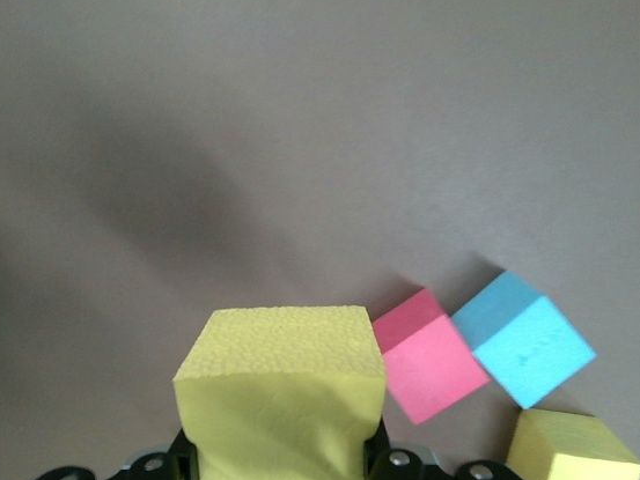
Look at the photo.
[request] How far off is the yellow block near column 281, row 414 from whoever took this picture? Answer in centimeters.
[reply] 12.1 cm.
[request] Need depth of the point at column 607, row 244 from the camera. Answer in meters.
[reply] 0.335 m.
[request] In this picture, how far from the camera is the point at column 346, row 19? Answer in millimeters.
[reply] 309 mm.
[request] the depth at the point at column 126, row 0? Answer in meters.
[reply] 0.309 m.
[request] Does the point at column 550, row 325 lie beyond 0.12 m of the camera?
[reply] Yep.
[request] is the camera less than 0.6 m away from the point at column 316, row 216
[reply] Yep.
